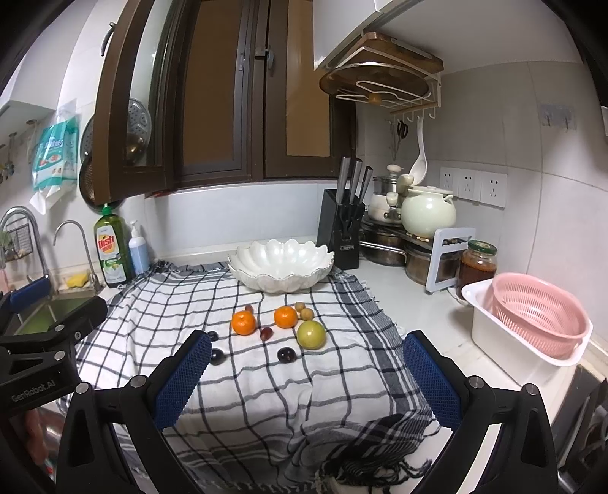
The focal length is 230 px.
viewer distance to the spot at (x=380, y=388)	29 centimetres
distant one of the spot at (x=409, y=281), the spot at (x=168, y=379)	the spot at (x=409, y=281)
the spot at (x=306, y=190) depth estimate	78 centimetres
